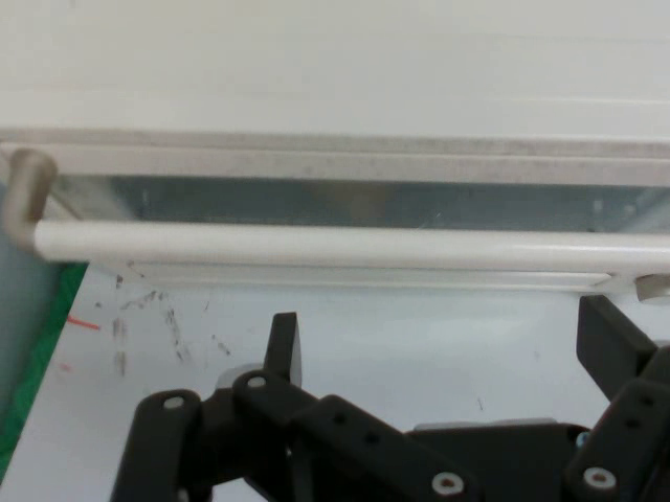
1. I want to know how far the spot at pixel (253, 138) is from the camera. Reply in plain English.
30.6 cm.
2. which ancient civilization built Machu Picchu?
The Inca built Machu Picchu in the 15th century.
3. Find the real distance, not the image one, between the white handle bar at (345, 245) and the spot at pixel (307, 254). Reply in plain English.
Estimated: 2.0 cm.
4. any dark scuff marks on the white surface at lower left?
Yes, there are several dark scuffs there.
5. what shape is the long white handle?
It's a long, straight, rounded bar.
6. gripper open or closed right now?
Open, jaws wide apart
